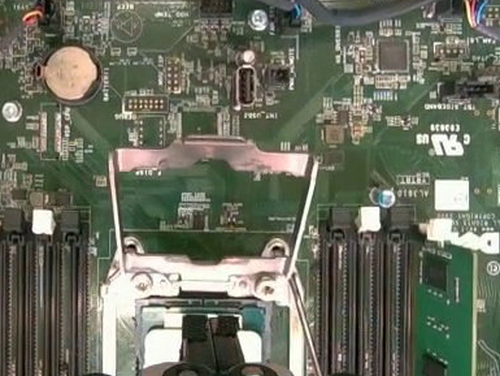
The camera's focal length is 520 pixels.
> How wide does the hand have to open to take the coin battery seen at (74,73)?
2.1 cm.
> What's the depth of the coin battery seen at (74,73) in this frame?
19.3 cm.
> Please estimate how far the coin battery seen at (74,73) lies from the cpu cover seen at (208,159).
5.9 cm.
